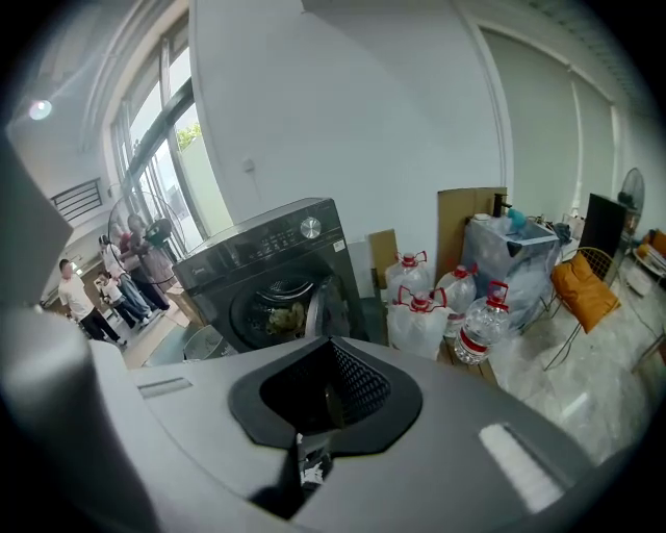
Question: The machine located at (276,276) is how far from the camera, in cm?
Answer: Approximately 48.0 centimeters.

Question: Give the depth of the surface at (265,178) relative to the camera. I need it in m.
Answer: Approximately 1.055 meters.

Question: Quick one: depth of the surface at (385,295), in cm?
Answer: Approximately 124.7 centimeters.

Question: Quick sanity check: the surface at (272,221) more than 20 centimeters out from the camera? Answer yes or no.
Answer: Yes.

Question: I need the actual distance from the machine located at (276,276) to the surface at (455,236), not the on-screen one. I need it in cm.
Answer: Approximately 123.5 centimeters.

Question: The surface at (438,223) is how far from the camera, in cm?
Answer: Approximately 100.2 centimeters.

